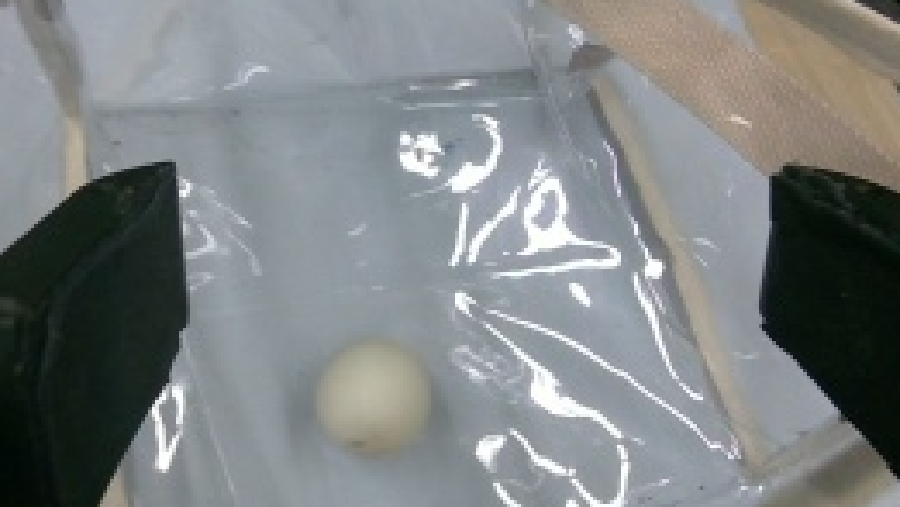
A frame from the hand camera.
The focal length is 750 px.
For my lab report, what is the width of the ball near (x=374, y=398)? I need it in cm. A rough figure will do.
4 centimeters.
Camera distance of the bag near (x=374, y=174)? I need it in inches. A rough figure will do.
13 inches.
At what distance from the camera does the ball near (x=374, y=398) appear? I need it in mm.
281 millimeters.
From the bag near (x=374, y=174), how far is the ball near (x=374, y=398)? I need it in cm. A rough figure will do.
10 centimeters.
